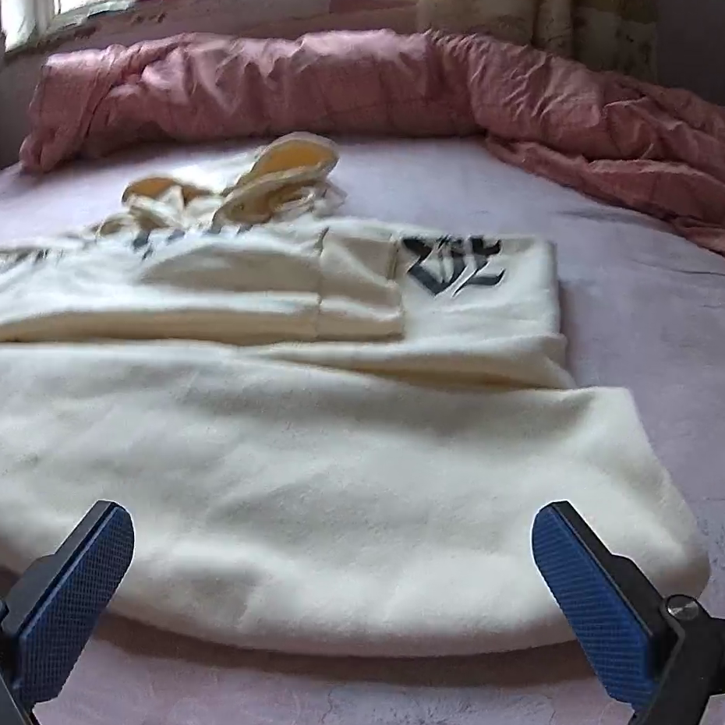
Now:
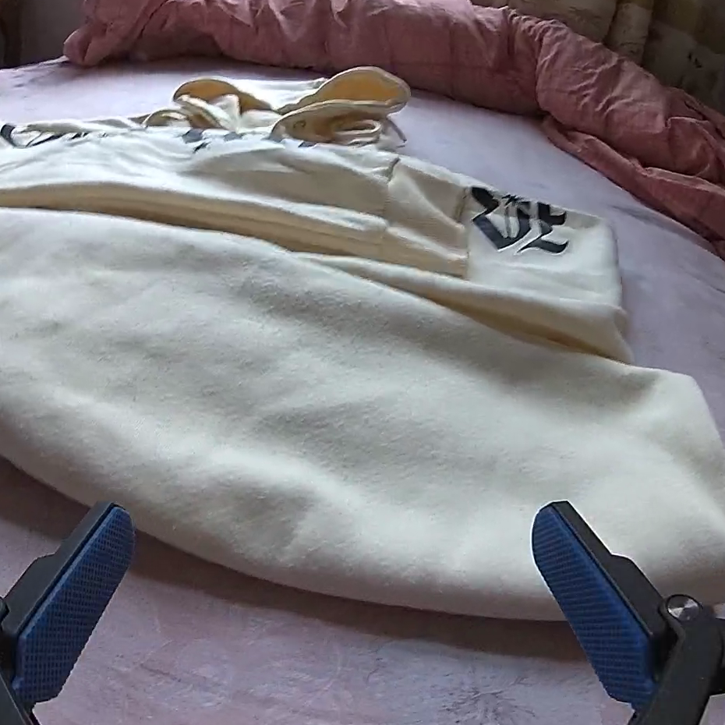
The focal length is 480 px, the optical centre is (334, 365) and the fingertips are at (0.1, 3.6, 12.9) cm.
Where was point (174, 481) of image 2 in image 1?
[145, 574]
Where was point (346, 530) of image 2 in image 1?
[287, 597]
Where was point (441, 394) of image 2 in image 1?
[372, 461]
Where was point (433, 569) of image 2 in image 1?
[364, 622]
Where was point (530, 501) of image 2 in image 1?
[463, 546]
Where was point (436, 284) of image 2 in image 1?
[361, 357]
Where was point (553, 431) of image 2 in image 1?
[486, 474]
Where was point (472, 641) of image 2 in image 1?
[413, 679]
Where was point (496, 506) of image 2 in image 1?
[427, 557]
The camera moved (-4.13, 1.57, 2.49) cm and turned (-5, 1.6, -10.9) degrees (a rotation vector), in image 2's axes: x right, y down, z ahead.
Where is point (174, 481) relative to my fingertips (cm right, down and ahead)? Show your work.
Same point in image 1: (145, 574)
Lens distortion: too large to triangulate
Depth ≈ 14.8 cm
Right of the camera ≈ -5.2 cm
Down from the camera ≈ 3.8 cm
From the fingertips = (right, down, depth) - fingertips = (-5.2, 3.8, 14.8) - (0.1, 3.6, 12.9) = (-5.3, 0.2, 1.9) cm
If I closed now, would that point be between the fingertips? no
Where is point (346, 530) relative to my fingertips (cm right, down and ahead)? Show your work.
Same point in image 1: (287, 597)
Lens distortion: too large to triangulate
Depth ≈ 15.2 cm
Right of the camera ≈ 0.4 cm
Down from the camera ≈ 5.5 cm
From the fingertips = (right, down, depth) - fingertips = (0.4, 5.5, 15.2) - (0.1, 3.6, 12.9) = (0.3, 1.9, 2.3) cm
If I closed now, would that point be between the fingertips? no
